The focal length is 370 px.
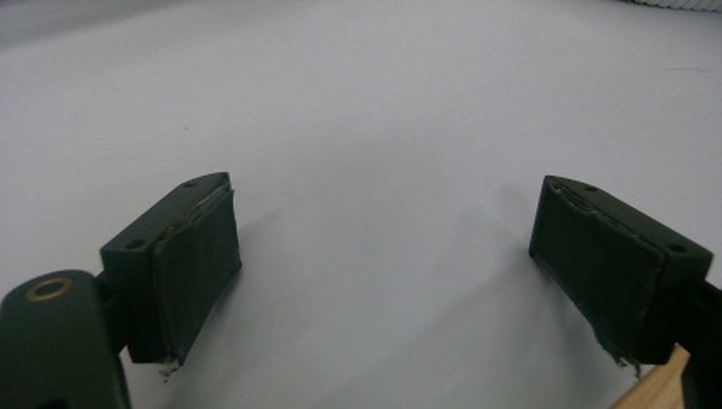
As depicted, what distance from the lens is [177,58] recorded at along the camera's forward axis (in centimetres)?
15.0

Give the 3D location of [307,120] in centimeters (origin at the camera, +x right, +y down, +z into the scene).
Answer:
(-1.9, -3.0, 13.2)

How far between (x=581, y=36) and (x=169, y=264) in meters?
0.186

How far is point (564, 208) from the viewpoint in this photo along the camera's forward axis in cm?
7.8

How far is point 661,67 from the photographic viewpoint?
153 mm

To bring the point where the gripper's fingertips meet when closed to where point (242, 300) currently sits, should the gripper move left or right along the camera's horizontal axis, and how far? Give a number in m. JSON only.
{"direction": "left", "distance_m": 0.035}

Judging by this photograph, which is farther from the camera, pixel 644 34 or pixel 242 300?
pixel 644 34

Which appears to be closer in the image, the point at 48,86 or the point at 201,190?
the point at 201,190

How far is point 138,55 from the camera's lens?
151mm

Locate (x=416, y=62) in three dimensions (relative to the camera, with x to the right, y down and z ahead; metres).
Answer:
(0.023, -0.058, 0.151)

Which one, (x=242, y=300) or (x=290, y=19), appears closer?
(x=242, y=300)

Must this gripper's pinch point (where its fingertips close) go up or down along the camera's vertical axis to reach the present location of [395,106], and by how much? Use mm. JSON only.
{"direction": "up", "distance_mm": 32}

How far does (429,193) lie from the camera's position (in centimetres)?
11.5

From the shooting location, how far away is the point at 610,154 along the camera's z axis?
12.6 cm

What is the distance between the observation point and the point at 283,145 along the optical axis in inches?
4.92

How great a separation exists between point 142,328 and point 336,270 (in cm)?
5.0

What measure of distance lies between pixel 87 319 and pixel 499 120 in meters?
0.130

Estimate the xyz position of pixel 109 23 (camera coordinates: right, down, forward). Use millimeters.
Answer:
(-111, -81, 162)

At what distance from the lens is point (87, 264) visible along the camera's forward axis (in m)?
0.100

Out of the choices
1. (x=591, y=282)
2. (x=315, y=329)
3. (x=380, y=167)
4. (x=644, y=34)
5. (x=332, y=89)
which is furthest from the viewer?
(x=644, y=34)

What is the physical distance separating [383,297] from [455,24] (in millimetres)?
132

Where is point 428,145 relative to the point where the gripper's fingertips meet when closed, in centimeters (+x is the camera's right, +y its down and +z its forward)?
(1.8, -1.5, 1.8)

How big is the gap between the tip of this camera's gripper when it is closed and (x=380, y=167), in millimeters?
15

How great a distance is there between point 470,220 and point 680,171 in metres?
0.077

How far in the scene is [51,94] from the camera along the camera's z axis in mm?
137

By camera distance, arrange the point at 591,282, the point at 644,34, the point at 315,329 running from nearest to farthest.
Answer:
the point at 591,282, the point at 315,329, the point at 644,34

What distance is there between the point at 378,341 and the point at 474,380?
2.4 cm
